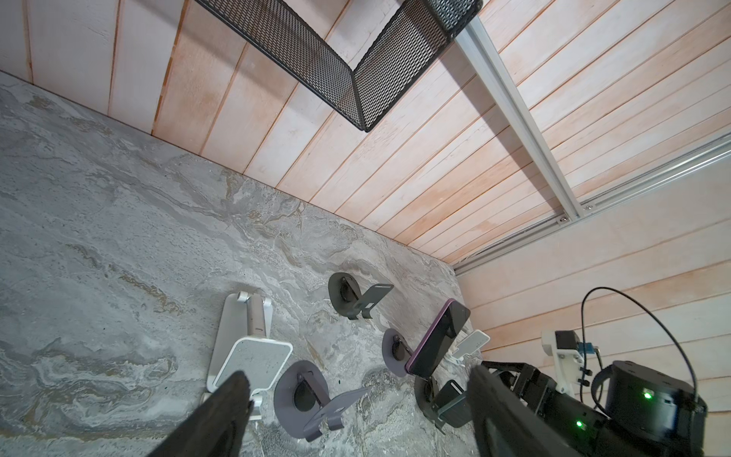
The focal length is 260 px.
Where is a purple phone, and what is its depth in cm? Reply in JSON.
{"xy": [453, 316], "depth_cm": 45.9}
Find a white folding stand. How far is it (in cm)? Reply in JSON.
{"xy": [244, 351], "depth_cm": 26.8}
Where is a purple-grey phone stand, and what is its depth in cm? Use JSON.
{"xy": [303, 403], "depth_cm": 35.0}
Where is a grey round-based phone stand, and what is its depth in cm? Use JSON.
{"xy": [397, 351], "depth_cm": 51.8}
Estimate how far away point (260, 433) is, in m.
0.31
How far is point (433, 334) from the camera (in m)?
0.45
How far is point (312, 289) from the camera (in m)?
0.45
